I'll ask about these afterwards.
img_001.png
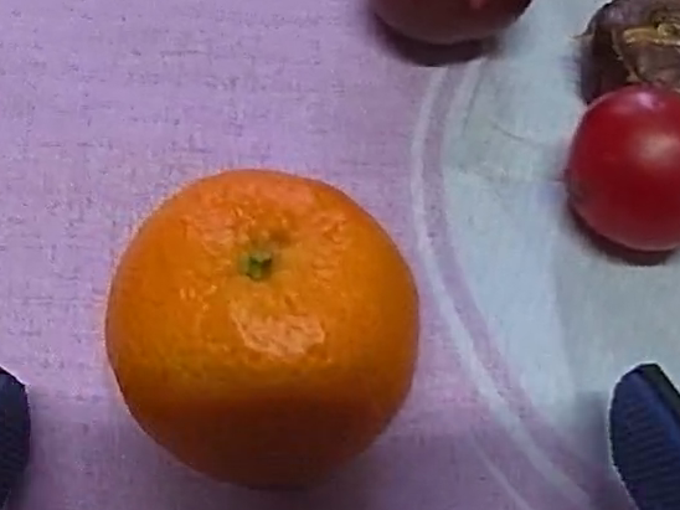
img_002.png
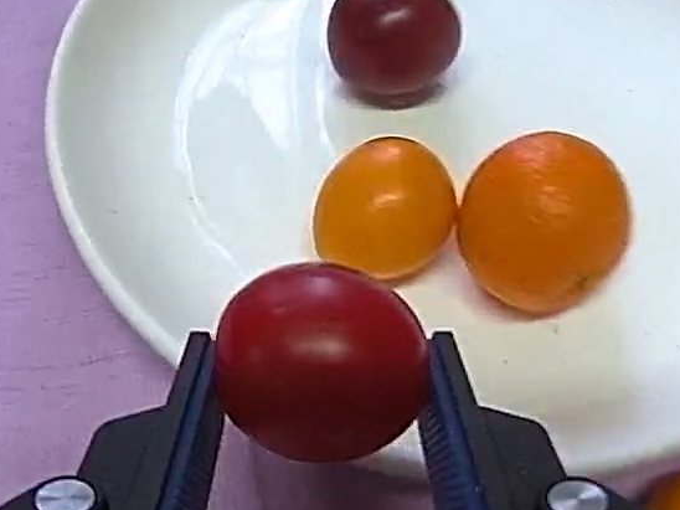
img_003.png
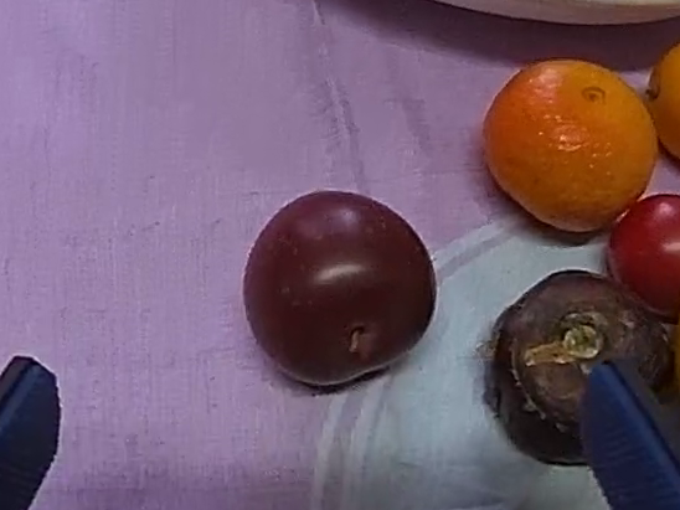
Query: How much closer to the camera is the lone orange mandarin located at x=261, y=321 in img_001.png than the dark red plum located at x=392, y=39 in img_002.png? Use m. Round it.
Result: 0.13 m
